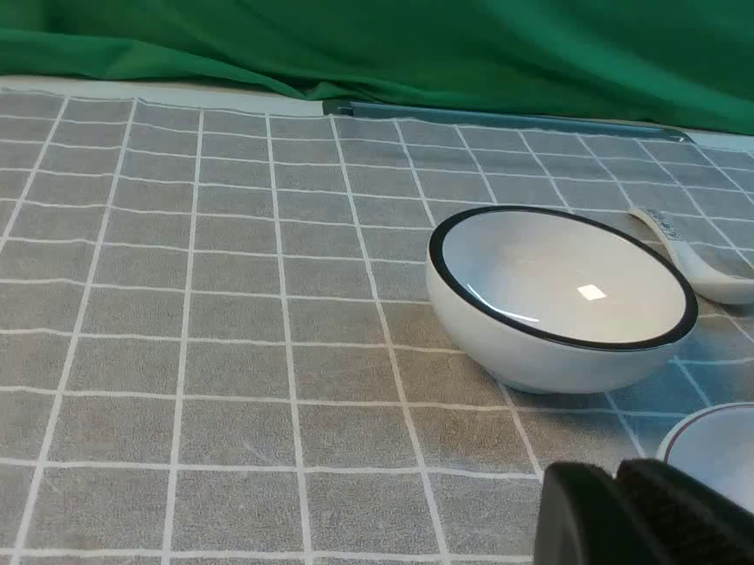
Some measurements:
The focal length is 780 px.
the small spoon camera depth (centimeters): 42.6
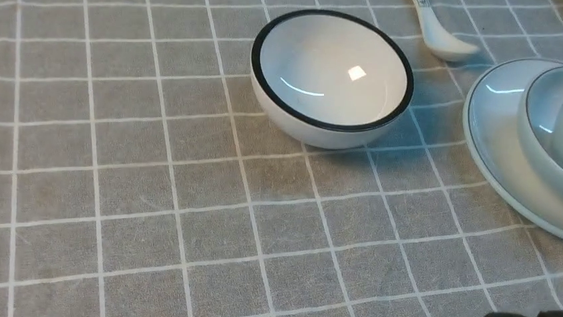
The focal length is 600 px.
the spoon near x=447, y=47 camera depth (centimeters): 50.9
